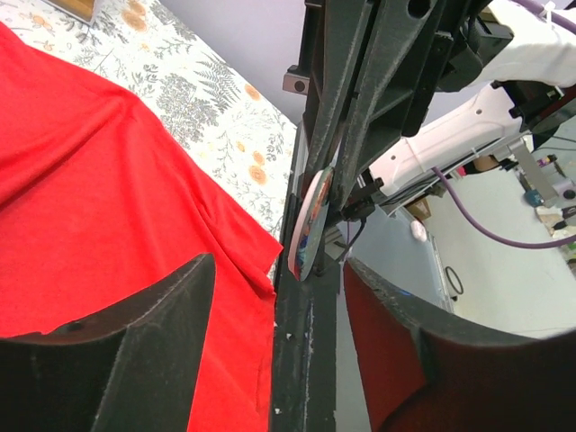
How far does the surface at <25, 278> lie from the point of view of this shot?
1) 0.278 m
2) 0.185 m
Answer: 1) 0.278 m
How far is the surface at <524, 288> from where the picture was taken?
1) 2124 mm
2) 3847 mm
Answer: 1) 2124 mm
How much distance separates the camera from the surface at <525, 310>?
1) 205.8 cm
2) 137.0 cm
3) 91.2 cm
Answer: 1) 205.8 cm
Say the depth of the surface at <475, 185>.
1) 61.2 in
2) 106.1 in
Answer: 2) 106.1 in
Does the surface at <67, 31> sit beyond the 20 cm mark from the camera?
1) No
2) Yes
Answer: 2) Yes
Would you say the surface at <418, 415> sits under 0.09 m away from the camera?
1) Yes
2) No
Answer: 1) Yes
